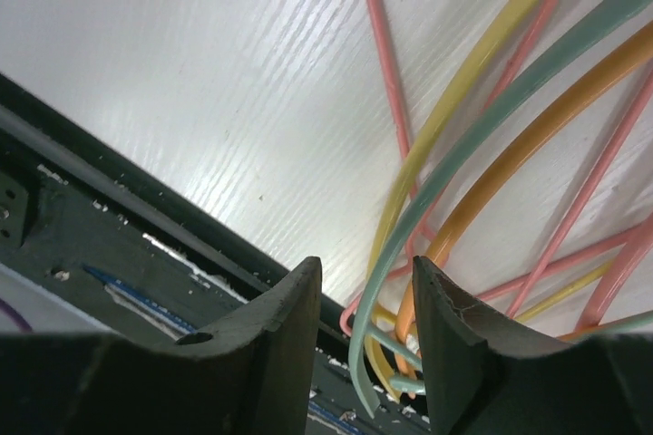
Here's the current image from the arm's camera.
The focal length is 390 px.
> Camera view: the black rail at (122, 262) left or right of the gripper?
left
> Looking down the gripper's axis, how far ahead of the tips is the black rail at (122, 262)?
0.059 metres
